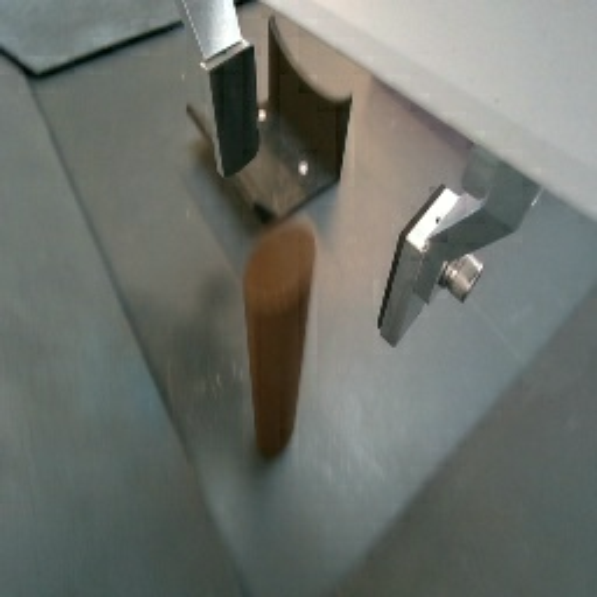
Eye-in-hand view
What's the distance between the point at (502, 385) and the point at (556, 253)?
a: 0.300 metres
b: 0.136 metres
=> b
What's the distance between the point at (255, 339) and the point at (110, 427)?
a: 0.082 metres
b: 0.204 metres
c: 0.052 metres
d: 0.129 metres
=> d
What's the distance between the point at (85, 220) and the point at (164, 164)?
a: 0.090 metres
b: 0.194 metres
=> a
Of the point at (85, 220) and the point at (164, 164), which lies nearer to the camera?
a: the point at (164, 164)
b: the point at (85, 220)
=> b
